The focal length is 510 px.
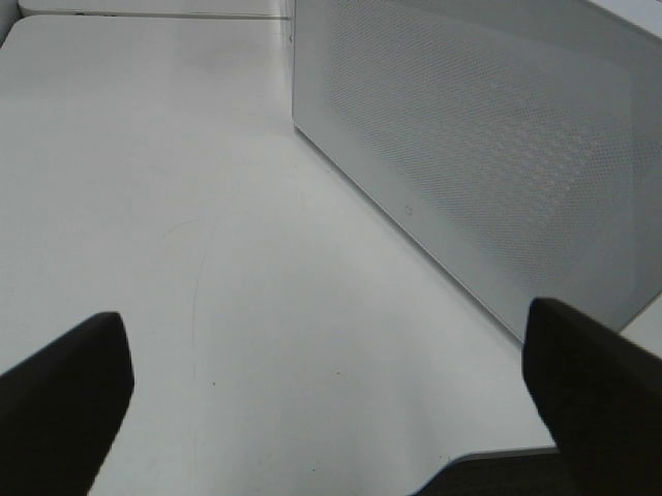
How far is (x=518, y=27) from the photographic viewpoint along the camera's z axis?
27.9 centimetres

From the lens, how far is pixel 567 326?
10.3cm

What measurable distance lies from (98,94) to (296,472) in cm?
47.1

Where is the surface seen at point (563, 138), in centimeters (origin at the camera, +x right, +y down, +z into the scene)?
(12.9, -4.8, 28.3)

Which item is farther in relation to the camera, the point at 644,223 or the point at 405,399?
the point at 405,399

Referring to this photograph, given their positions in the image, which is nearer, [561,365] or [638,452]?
[638,452]

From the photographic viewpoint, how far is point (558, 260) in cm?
32.2

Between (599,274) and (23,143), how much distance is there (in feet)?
1.757

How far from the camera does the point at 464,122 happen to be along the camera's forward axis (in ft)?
1.116

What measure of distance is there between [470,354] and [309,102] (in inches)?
11.05

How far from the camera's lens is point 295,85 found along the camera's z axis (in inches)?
20.34

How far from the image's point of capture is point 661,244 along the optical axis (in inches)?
10.26

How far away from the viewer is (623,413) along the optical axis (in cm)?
8.7

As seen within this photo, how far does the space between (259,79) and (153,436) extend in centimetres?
42.2

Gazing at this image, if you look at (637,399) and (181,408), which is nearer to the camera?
(637,399)

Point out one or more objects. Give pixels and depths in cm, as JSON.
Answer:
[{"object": "microwave door", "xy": [486, 135], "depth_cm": 33.0}]

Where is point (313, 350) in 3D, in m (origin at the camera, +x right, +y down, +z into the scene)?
(-0.011, 0.093, 0.379)

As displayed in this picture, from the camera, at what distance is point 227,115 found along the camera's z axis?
0.567m
